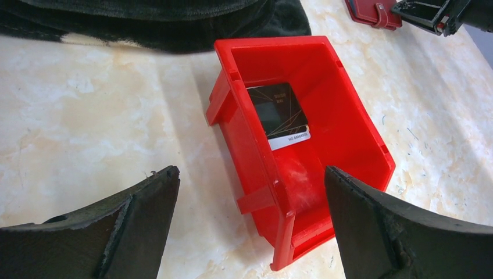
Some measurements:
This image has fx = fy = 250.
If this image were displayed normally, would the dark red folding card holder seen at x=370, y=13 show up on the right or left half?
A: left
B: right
B: right
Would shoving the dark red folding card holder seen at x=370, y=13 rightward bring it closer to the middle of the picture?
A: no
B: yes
A: no
